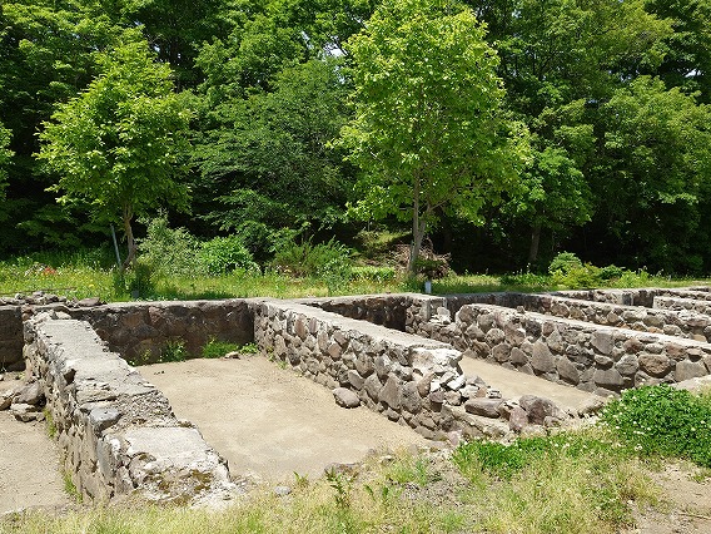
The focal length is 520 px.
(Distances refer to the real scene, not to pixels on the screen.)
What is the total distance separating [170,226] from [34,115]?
237 inches

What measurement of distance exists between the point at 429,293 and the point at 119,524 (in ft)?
32.2

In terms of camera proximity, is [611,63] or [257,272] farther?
[611,63]

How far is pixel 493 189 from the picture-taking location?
13138 mm

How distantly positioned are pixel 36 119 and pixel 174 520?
21.2 m

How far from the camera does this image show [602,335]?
272 inches

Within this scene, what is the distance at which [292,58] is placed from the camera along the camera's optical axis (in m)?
21.1

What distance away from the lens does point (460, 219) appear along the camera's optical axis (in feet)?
69.3

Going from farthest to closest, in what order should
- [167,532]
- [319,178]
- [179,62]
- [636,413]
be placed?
[179,62]
[319,178]
[636,413]
[167,532]

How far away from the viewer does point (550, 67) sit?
65.5 feet

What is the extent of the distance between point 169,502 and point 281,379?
5.05 m

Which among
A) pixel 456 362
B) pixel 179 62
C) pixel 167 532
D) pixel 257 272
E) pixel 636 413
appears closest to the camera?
pixel 167 532

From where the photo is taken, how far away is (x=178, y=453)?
329 cm

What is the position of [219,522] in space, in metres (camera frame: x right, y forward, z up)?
(-0.63, 2.45, -1.18)

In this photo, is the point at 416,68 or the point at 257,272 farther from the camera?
the point at 257,272

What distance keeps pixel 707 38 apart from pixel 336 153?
719 inches

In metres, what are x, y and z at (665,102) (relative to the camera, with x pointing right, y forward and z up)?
(11.63, 19.21, 6.18)

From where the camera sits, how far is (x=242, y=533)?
2.39 metres

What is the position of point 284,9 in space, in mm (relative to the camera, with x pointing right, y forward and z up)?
(-2997, 22349, 10951)

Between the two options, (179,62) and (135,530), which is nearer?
(135,530)

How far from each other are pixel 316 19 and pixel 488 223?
11227 mm

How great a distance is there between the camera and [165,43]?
23455 mm

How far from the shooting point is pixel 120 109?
10.00m
